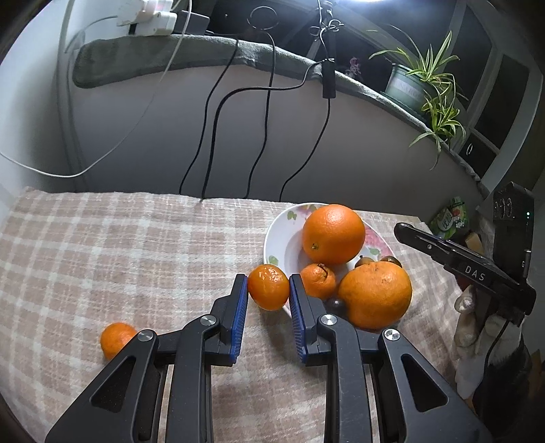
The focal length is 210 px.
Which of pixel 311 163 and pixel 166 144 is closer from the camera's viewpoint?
pixel 166 144

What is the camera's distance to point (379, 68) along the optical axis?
2.501 feet

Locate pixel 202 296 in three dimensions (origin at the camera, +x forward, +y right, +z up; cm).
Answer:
(17.3, -5.9, -6.2)

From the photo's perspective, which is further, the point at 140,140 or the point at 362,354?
the point at 140,140

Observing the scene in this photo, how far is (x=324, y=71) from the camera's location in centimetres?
26.2

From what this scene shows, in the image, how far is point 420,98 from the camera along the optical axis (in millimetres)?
343

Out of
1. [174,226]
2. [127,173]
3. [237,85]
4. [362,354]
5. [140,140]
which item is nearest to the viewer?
[362,354]

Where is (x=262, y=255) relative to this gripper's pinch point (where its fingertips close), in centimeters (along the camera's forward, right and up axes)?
(9.3, -0.7, 0.4)

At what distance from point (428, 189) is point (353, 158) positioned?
1.191 ft

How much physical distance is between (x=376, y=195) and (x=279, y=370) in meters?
0.51

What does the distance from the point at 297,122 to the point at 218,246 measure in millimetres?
265

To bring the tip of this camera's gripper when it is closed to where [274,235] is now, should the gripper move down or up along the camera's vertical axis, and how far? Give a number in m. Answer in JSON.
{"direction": "up", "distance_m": 0.026}

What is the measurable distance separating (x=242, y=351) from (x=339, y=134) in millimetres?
394

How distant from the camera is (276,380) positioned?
0.14 m

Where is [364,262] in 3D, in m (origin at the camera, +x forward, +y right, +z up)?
(0.218, 0.108, -0.040)

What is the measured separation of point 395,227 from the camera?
197 mm

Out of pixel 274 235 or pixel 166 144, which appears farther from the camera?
pixel 166 144

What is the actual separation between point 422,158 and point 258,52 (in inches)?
19.18

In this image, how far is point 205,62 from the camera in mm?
231

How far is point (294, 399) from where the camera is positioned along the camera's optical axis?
0.427 feet

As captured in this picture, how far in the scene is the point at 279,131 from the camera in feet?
1.15

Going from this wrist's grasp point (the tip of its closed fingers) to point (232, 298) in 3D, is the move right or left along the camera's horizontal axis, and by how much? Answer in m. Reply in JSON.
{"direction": "left", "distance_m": 0.017}

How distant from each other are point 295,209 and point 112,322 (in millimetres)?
222

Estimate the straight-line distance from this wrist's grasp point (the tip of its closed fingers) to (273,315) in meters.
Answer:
0.07

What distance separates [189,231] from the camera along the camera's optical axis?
0.21m

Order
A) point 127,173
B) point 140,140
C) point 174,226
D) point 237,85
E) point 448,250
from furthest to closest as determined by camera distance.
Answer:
point 127,173 > point 140,140 > point 237,85 > point 174,226 > point 448,250

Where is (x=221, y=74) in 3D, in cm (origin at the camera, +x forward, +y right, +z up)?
(24.1, -6.9, 22.1)
